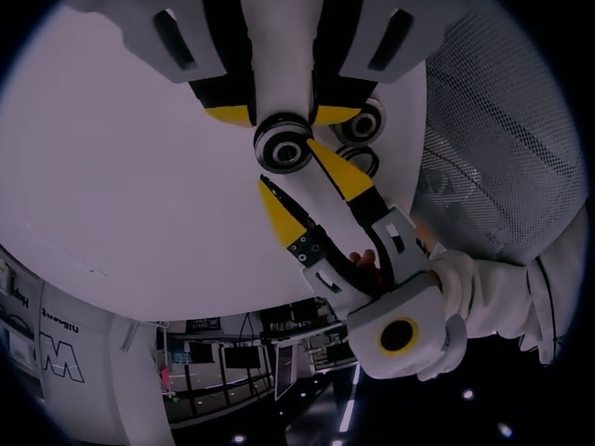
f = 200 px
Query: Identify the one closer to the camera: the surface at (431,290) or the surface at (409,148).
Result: The surface at (431,290)
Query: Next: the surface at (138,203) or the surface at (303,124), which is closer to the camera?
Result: The surface at (303,124)
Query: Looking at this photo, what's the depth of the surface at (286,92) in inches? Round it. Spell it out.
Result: Four inches
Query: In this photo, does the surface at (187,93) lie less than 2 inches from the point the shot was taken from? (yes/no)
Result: No
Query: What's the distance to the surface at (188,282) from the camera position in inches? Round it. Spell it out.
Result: Thirteen inches
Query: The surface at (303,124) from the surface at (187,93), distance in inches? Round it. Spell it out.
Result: Three inches
